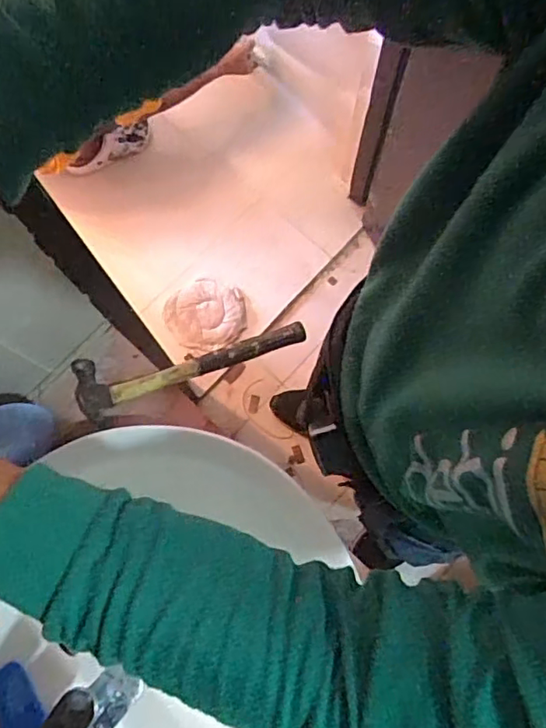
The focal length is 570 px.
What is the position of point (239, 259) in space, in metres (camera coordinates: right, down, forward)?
(-0.082, -0.260, 1.421)

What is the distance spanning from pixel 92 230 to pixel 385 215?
28.20 inches

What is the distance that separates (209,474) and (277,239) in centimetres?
91.0

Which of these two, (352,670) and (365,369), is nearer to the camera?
(352,670)

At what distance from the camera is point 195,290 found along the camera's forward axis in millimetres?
1417

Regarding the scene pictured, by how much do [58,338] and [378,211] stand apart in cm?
84.2

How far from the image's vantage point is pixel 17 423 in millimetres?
598

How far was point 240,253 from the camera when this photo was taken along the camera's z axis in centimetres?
142.2

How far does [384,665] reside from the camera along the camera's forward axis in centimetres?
24.4

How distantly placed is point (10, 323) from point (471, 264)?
22.52 inches

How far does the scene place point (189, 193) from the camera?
4.650ft

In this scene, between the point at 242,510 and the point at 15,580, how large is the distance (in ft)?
1.169

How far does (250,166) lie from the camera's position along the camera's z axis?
1.386m

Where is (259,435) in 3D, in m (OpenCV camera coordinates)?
(-0.033, 0.174, 1.382)

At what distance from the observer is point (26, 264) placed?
0.691 m

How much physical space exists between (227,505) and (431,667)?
1.324ft

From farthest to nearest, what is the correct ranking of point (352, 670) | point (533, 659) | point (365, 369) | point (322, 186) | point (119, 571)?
point (322, 186) → point (365, 369) → point (119, 571) → point (352, 670) → point (533, 659)

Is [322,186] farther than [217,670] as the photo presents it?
Yes

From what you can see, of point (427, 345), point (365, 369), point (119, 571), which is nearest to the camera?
point (119, 571)

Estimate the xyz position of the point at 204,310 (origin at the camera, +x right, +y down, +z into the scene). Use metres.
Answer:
(-0.168, -0.132, 1.411)

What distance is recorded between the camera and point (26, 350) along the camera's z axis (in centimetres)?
70.3

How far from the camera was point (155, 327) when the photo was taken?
1.413 metres

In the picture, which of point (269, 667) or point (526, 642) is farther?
point (269, 667)
